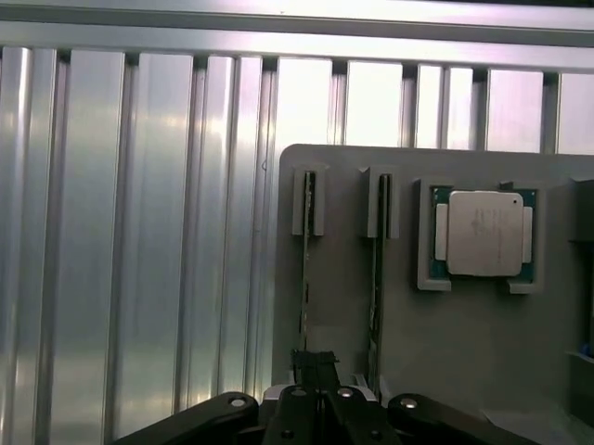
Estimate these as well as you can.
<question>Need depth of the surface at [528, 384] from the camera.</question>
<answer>19.6 centimeters</answer>
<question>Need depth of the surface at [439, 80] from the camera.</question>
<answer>20.6 centimeters</answer>
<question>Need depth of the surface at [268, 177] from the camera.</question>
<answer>20.6 centimeters</answer>
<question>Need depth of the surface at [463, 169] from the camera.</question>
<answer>19.8 centimeters</answer>
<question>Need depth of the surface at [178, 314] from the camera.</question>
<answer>20.5 centimeters</answer>
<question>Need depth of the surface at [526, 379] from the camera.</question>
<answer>19.5 centimeters</answer>
